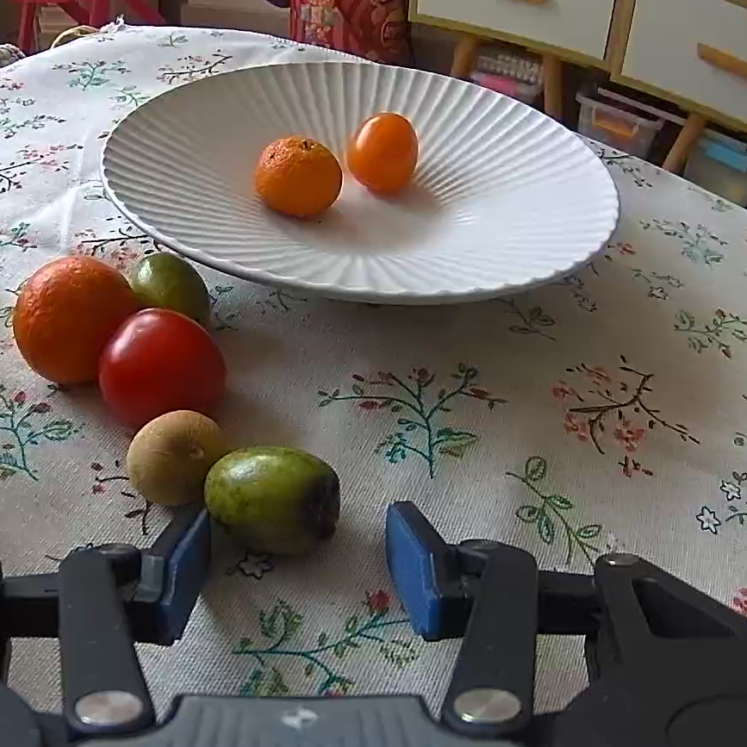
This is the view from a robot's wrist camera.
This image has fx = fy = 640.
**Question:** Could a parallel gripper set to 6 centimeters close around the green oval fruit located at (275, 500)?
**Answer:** yes

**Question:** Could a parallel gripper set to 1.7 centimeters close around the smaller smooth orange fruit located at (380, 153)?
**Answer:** no

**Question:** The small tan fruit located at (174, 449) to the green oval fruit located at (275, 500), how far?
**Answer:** 3.6 centimeters

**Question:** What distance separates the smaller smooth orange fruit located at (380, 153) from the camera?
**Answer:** 27.4 centimeters

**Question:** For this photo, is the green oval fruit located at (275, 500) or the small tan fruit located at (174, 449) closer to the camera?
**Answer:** the green oval fruit

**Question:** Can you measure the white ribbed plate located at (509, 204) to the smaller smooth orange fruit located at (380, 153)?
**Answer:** 6.2 centimeters

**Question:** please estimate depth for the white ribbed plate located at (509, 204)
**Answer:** 25.9 centimeters

